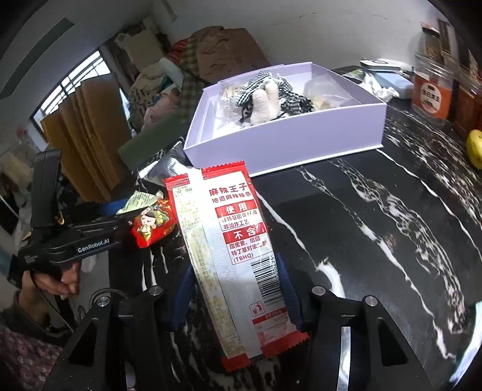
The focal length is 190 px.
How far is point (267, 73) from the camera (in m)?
0.232
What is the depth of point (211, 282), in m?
0.100
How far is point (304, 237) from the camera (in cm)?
14.3
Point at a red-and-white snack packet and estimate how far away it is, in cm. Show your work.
Location: (214, 204)
Edge pixels: (196, 276), (272, 249)
Size in the image = √((272 - 196)² + (276 - 249)²) = 81 px
True size ≈ 4.9 cm
Distance = focal length × true size / size in the image = 190 × 4.9 / 81 = 11.5 cm
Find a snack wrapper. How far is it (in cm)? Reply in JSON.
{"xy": [154, 223], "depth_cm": 16.9}
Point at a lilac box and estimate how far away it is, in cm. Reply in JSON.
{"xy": [278, 144], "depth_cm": 17.1}
